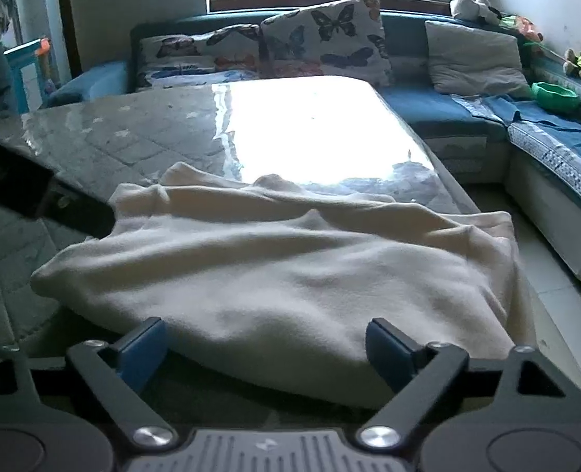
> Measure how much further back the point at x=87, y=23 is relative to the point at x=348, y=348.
1503 mm.
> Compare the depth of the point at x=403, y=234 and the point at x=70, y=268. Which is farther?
The point at x=403, y=234.
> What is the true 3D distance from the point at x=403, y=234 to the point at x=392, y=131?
237 mm.
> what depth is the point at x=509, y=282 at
188 mm.
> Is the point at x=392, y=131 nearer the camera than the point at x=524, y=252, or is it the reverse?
The point at x=392, y=131.
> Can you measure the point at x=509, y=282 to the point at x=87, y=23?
2248 mm.
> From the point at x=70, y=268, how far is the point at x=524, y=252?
1483 mm.
